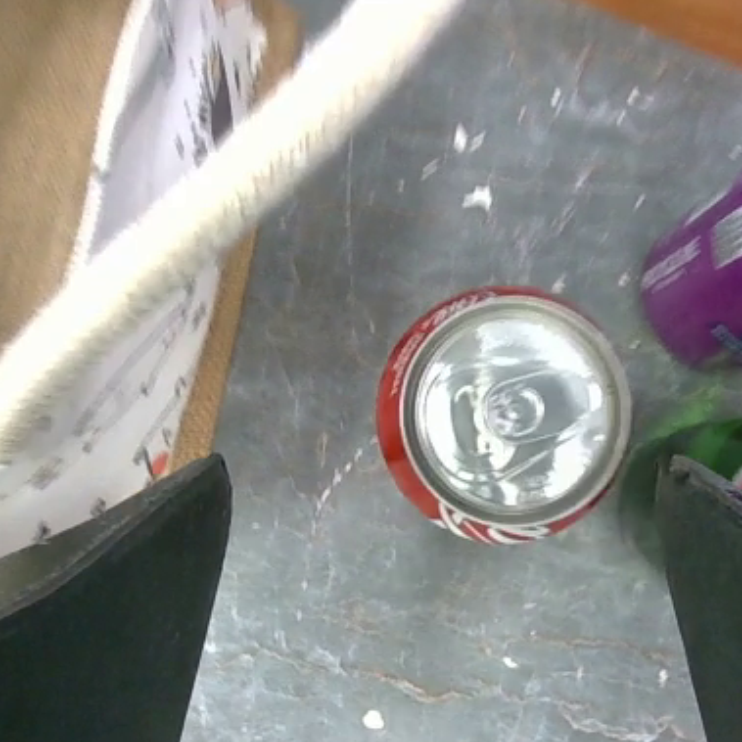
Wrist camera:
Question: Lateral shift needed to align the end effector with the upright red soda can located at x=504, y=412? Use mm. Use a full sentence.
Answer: Taken left-right from the claw, the upright red soda can located at x=504, y=412 is located 14mm right.

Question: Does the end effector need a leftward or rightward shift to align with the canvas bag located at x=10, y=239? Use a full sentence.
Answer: Relative to the end effector, the canvas bag located at x=10, y=239 falls on the left.

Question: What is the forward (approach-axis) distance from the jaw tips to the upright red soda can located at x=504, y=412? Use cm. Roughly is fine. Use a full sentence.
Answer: Counting only the direction the gripper points, the upright red soda can located at x=504, y=412 is ahead of the jaw tips by 3cm.

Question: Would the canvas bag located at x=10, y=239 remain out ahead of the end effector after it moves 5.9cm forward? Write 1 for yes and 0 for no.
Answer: 1

